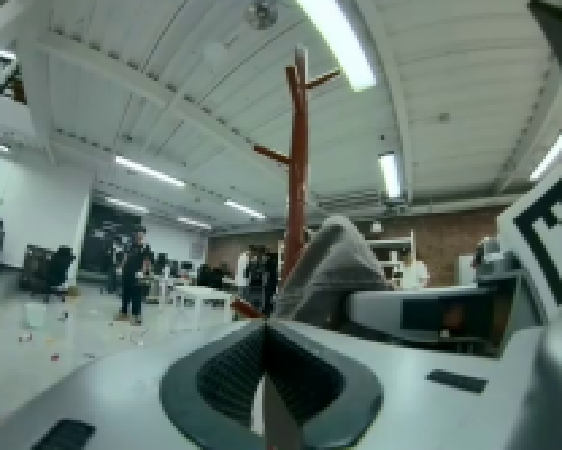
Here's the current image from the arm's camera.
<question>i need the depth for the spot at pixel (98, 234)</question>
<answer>3.36 meters.</answer>
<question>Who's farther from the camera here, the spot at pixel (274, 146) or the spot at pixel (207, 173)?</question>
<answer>The spot at pixel (207, 173).</answer>
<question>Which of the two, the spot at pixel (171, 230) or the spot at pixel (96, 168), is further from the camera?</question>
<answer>The spot at pixel (171, 230).</answer>
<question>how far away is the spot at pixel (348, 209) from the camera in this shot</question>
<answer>3.62 meters.</answer>
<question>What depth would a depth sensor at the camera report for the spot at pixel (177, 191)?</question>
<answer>3.64 meters.</answer>
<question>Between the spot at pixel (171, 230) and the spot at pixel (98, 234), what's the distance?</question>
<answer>2.02 meters.</answer>
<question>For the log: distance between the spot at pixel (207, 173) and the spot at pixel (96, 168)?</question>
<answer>2.51 meters.</answer>
